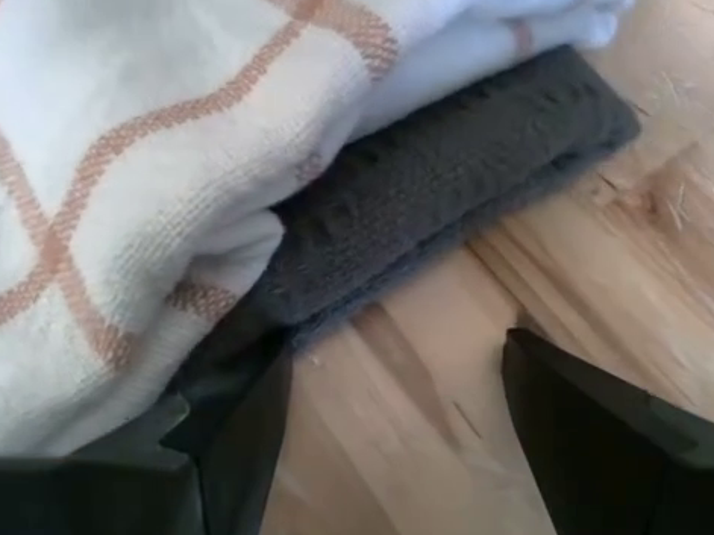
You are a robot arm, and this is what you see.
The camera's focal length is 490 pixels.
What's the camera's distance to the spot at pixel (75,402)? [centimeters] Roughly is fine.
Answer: 8 cm
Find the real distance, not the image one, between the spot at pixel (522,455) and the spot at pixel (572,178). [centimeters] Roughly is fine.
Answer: 7 cm
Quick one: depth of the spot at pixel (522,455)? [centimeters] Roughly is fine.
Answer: 10 cm
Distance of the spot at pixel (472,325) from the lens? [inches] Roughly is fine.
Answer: 4 in
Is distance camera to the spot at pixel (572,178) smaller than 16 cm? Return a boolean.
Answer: true
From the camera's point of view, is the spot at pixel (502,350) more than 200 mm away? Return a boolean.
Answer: false
